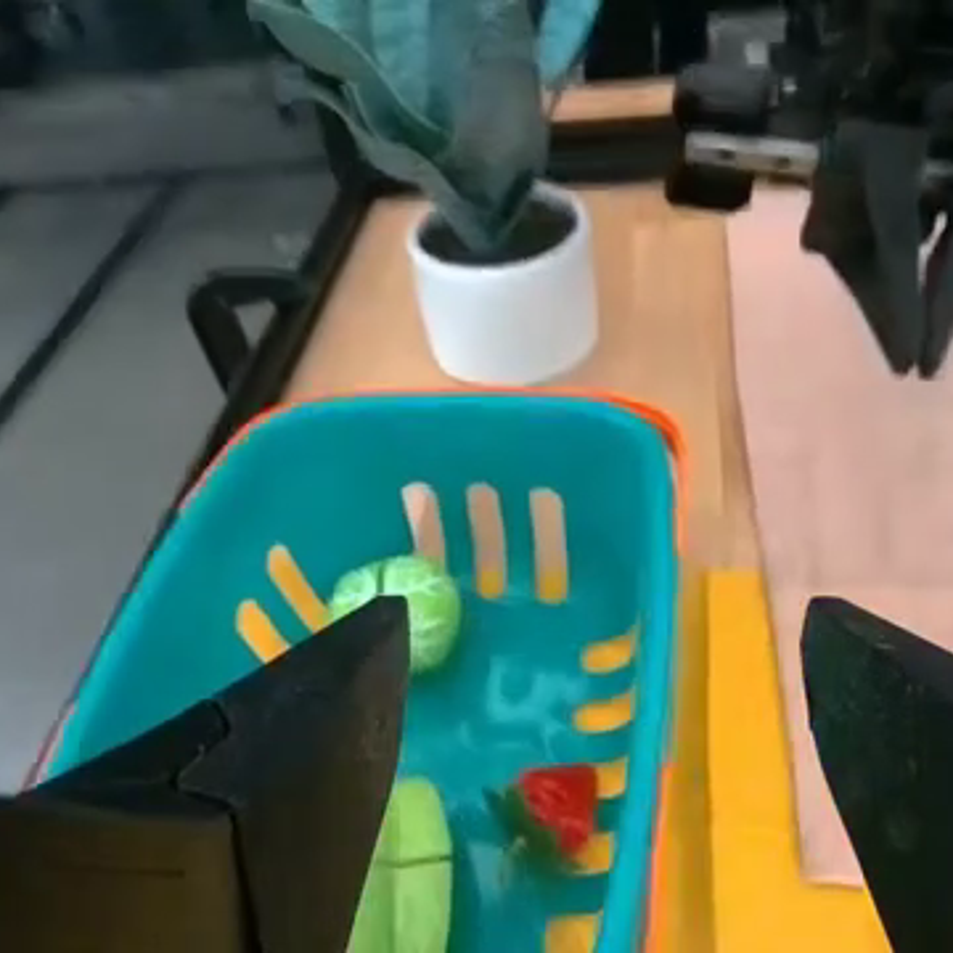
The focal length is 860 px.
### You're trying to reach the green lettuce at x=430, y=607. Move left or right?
Left

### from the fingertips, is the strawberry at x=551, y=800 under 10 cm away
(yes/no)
No

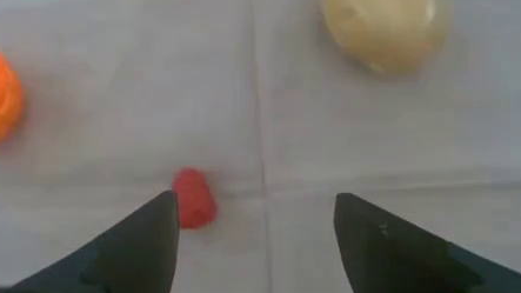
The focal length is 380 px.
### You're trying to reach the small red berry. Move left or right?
Left

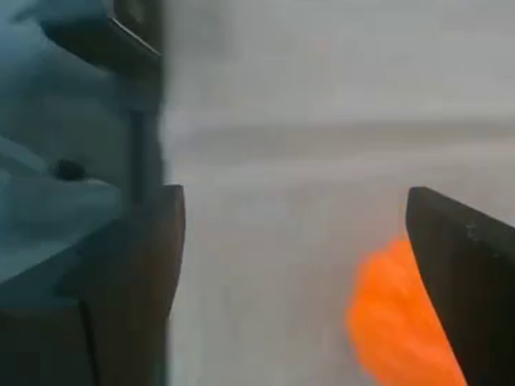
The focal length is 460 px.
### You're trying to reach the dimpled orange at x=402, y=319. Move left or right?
Right

